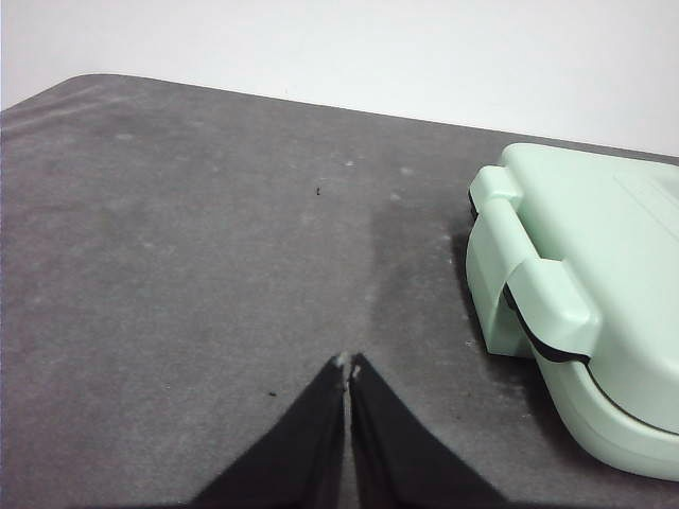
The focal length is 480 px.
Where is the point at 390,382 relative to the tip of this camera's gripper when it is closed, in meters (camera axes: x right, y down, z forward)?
(0.024, 0.043, 0.151)

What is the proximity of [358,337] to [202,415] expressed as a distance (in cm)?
10.3

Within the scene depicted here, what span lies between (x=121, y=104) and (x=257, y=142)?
0.19 m

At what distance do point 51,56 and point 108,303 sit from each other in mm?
542

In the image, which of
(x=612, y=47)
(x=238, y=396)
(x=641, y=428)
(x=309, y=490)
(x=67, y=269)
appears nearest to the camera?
(x=309, y=490)

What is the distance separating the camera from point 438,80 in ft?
2.20

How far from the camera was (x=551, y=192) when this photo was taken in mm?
310

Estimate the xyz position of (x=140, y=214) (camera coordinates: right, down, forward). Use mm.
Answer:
(-165, -32, 385)

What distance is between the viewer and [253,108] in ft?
2.12

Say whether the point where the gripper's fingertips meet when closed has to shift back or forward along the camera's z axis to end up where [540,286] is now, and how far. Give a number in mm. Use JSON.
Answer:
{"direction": "forward", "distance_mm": 114}

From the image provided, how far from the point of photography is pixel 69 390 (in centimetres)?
24.1

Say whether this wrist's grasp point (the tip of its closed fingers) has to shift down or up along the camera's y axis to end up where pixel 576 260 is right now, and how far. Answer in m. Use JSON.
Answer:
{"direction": "up", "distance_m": 0.027}

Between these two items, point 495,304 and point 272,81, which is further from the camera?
point 272,81

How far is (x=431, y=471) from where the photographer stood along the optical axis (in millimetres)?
72

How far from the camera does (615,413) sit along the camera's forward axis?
0.676 ft

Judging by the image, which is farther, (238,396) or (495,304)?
(495,304)

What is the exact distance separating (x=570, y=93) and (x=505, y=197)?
445mm

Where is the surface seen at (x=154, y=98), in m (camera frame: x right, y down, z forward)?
(-0.250, -0.204, 0.627)

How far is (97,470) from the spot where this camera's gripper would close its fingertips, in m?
0.15

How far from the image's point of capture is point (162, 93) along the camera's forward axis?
2.130ft

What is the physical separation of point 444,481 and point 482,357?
0.792ft

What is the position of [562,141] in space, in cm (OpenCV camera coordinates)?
(31.2, -16.5, 70.3)

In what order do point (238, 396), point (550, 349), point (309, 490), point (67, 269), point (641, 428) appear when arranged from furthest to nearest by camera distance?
point (67, 269), point (238, 396), point (550, 349), point (641, 428), point (309, 490)

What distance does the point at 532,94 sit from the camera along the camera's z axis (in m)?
0.68

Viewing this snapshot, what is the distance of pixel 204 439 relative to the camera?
0.23m

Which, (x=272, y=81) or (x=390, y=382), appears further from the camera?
(x=272, y=81)

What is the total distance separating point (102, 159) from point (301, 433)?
0.45 m
